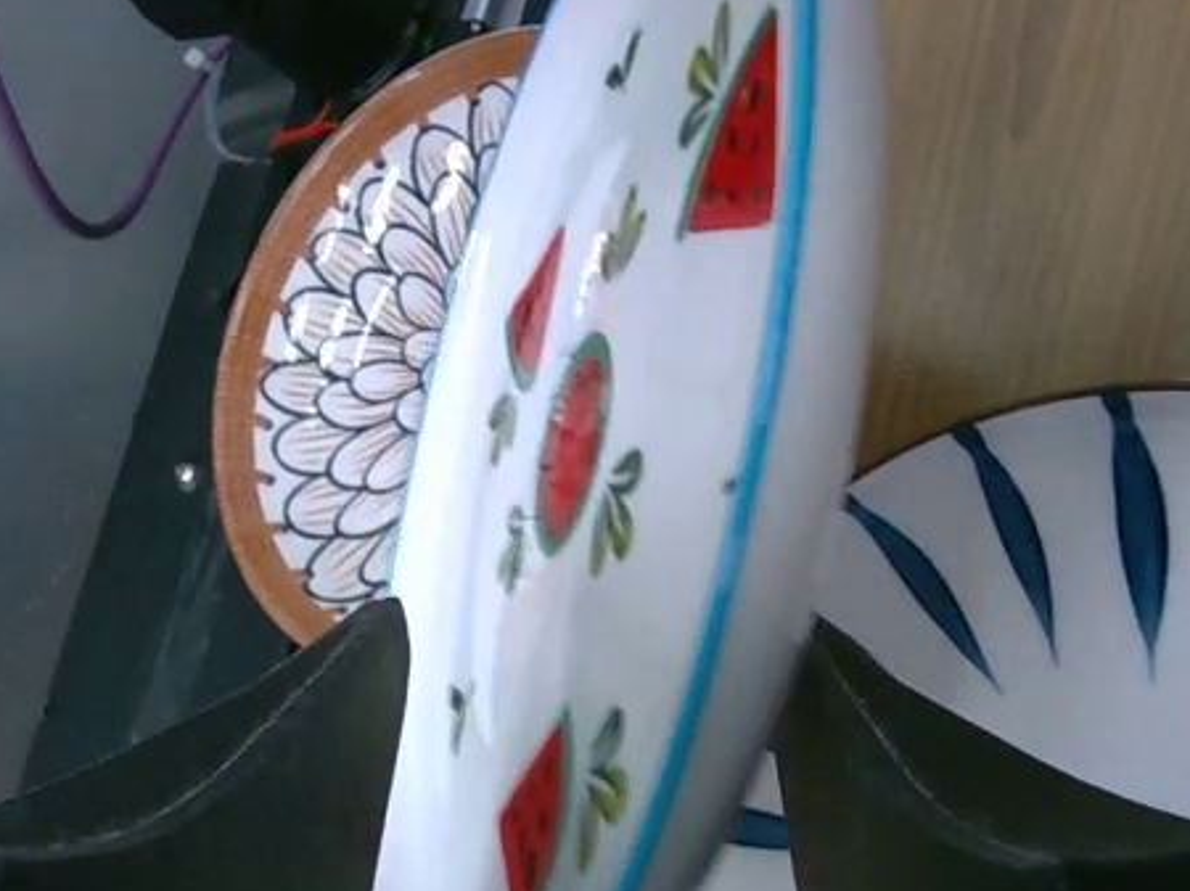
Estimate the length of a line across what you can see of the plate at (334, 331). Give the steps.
Physical size ~ 18.5 cm
Edge pixels: (265, 610), (411, 69)
Size in the image = sqrt((411 - 265)**2 + (610 - 69)**2) = 560 px
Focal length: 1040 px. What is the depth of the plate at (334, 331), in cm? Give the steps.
Depth = focal length * physical size / size in the image = 1040 * 18.5 / 560 = 34.4 cm
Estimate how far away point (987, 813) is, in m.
0.075
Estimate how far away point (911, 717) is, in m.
0.098
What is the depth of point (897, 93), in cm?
29.8
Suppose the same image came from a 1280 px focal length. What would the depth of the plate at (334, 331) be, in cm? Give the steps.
Depth = focal length * physical size / size in the image = 1280 * 18.5 / 560 = 42.3 cm
